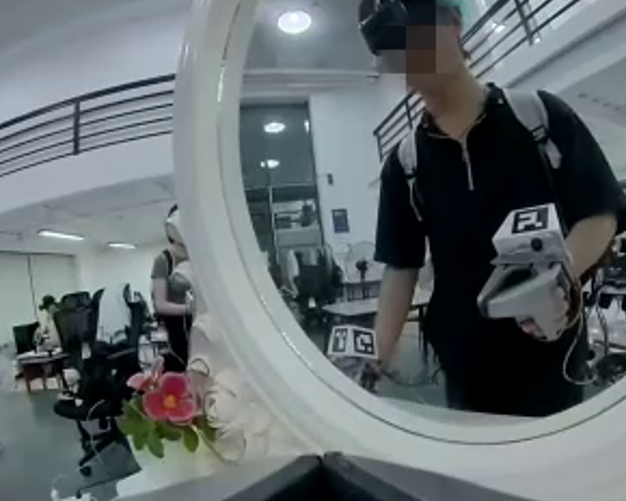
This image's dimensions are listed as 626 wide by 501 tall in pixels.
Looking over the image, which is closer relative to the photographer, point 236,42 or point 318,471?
point 318,471

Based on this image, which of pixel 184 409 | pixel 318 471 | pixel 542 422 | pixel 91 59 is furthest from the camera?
pixel 91 59

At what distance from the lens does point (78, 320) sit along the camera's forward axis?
101.25 inches

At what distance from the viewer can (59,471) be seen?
1528 millimetres

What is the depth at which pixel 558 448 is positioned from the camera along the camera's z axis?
162mm

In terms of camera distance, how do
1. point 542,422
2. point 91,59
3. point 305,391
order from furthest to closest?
point 91,59
point 305,391
point 542,422

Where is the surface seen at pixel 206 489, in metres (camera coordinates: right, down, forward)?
(-0.029, 0.062, 0.070)

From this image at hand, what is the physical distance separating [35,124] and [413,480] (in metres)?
5.217

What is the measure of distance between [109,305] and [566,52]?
14.061ft

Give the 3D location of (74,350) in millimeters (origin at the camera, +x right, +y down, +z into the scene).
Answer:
(-2227, 870, 2557)

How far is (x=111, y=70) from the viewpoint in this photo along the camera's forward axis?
360.2 centimetres

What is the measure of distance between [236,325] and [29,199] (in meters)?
4.646

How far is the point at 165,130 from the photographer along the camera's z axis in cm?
362.3

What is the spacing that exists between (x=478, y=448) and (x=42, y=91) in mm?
5426

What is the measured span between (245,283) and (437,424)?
229mm

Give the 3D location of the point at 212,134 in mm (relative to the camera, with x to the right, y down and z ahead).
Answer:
(-115, -135, 366)

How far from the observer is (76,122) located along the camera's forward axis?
3.480m

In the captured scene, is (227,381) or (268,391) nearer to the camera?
(268,391)

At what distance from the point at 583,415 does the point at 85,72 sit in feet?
17.099

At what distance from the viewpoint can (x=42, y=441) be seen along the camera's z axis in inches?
75.48

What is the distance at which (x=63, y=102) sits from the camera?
3470 millimetres

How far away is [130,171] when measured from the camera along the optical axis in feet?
11.588

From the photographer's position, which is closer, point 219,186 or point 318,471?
point 318,471
